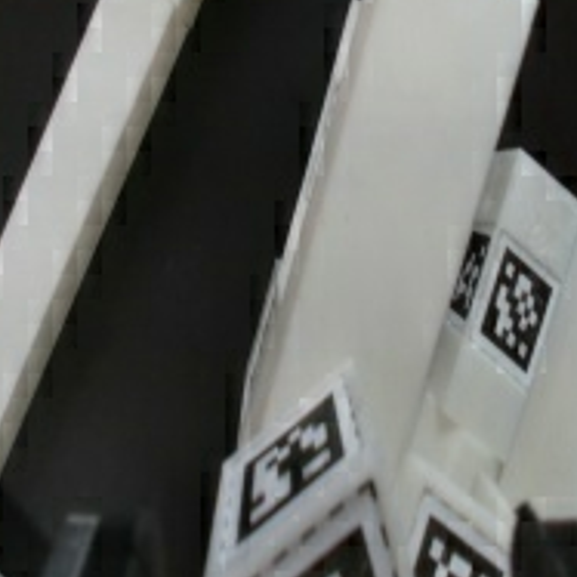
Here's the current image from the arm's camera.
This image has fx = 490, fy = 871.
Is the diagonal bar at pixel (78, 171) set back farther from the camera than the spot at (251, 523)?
Yes
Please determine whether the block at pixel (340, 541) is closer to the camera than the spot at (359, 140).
Yes
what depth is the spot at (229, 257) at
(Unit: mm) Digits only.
204
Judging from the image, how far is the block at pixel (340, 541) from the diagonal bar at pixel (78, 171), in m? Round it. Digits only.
0.14
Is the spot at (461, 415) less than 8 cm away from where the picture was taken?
No
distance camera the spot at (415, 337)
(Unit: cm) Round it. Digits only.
11
